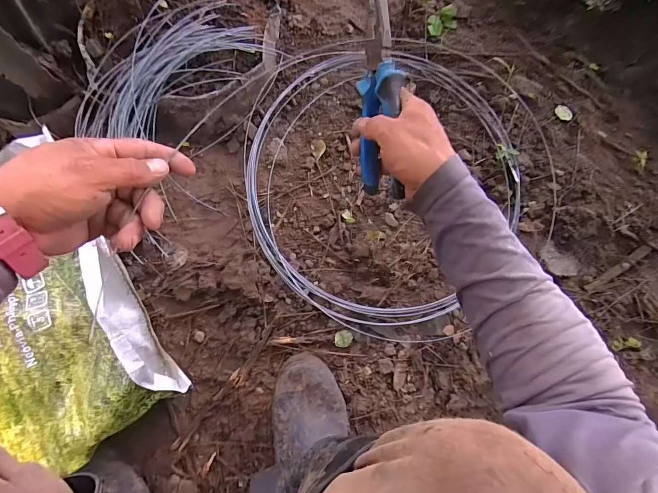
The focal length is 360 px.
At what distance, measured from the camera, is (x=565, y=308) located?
320 mm

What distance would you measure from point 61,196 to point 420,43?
0.668 m

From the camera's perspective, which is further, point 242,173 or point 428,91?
point 428,91

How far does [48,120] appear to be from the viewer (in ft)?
1.762

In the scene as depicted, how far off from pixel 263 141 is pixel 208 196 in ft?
0.445

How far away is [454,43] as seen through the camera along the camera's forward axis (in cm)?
68.6

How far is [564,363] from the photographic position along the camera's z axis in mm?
302

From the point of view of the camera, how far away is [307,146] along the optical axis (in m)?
0.652

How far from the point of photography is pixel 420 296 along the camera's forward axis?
619 millimetres

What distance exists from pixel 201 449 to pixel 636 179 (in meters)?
0.881

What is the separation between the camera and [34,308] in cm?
49.4

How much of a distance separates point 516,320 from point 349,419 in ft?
1.185

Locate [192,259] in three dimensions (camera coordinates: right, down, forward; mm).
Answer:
(-223, 21, 589)

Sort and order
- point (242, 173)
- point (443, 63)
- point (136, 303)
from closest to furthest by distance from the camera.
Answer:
point (136, 303), point (242, 173), point (443, 63)

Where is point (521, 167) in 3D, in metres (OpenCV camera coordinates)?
(0.339, -0.139, 0.635)

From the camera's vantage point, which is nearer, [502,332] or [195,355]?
[502,332]

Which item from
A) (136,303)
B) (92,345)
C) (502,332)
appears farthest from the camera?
(136,303)

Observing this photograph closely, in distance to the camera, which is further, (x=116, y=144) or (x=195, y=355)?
(x=195, y=355)

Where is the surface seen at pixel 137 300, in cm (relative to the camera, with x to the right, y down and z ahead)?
(-29.2, 8.3, 55.0)

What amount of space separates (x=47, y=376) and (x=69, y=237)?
332mm

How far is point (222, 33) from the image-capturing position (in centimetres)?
57.2

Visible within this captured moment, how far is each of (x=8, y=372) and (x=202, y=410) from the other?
0.862 feet

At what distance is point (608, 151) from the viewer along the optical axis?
657 millimetres
